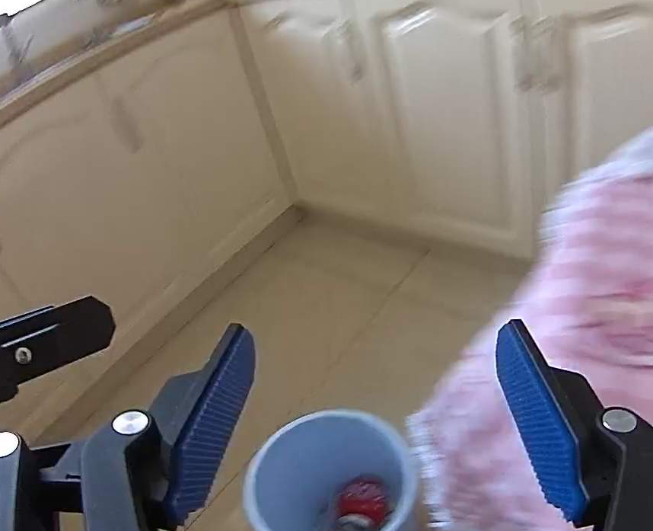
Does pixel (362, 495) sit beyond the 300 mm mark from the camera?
Yes.
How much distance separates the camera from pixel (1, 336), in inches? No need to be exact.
5 in.
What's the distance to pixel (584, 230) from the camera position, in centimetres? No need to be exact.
23 cm.
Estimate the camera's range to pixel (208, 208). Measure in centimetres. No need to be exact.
130 cm.
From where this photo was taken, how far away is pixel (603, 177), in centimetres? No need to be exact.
26 cm.
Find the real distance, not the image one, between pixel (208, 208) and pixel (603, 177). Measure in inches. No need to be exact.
46 in.
